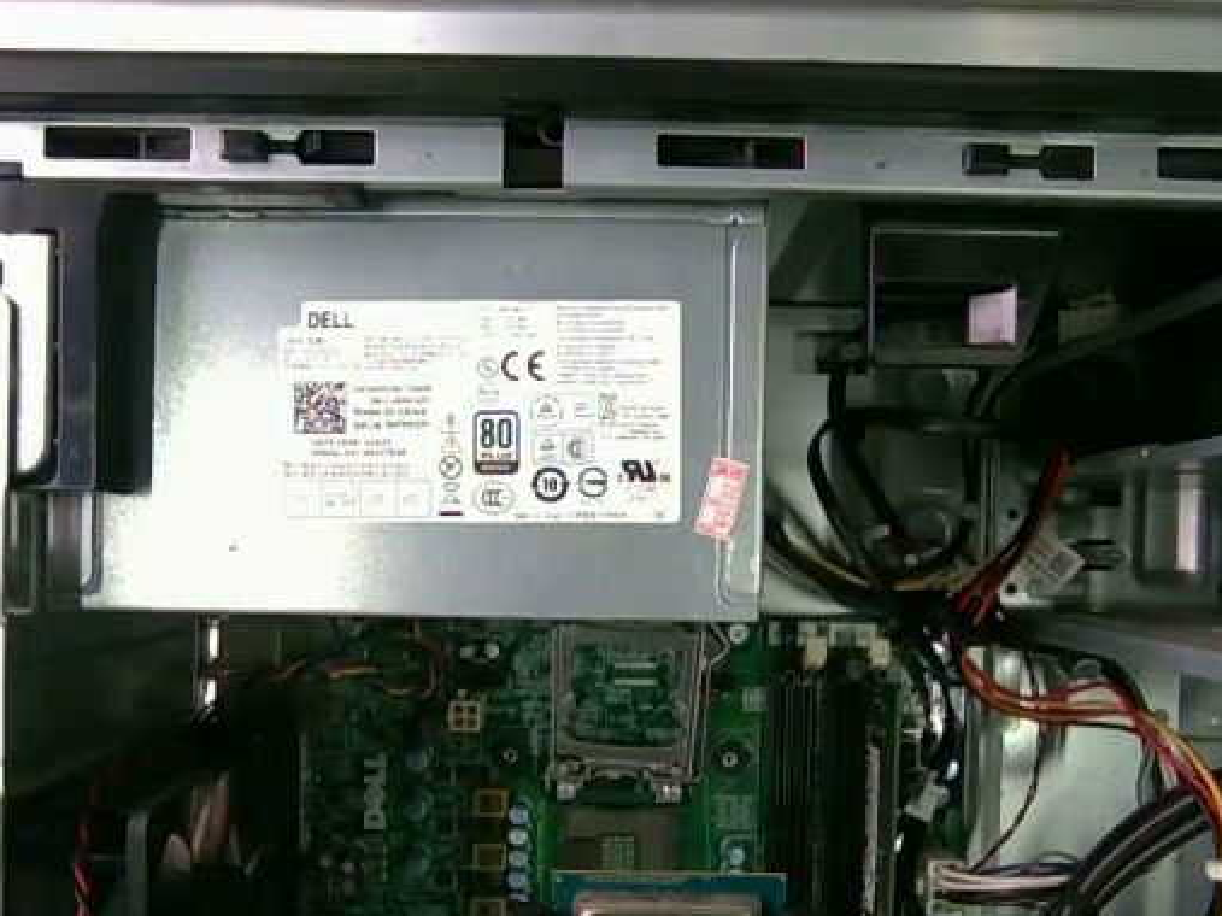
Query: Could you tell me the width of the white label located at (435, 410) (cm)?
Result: About 4.2 centimeters.
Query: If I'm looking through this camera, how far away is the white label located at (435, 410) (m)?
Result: Looks like 0.183 meters.
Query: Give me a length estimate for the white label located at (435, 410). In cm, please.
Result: Roughly 7.7 centimeters at its longest.
